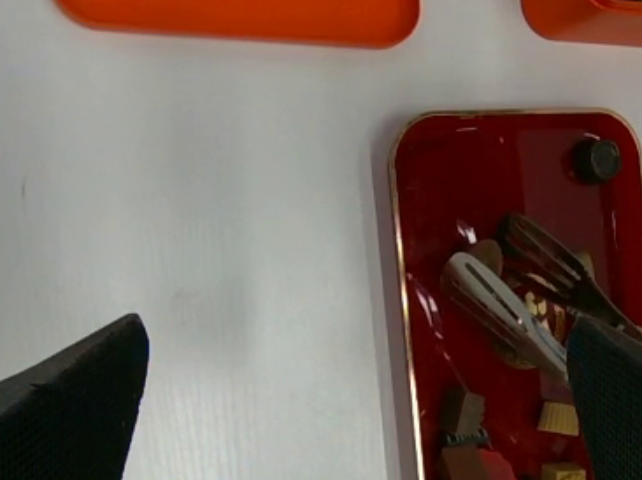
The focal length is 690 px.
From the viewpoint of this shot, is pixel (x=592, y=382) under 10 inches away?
yes
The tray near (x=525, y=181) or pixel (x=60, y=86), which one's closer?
Pixel (x=60, y=86) is in front.
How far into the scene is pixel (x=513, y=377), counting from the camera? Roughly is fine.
It's roughly 15 inches from the lens.
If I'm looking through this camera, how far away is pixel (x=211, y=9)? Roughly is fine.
About 14 inches from the camera.
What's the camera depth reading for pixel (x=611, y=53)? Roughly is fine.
Approximately 17 inches.
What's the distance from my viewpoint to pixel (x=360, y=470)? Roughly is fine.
The depth is 14 inches.
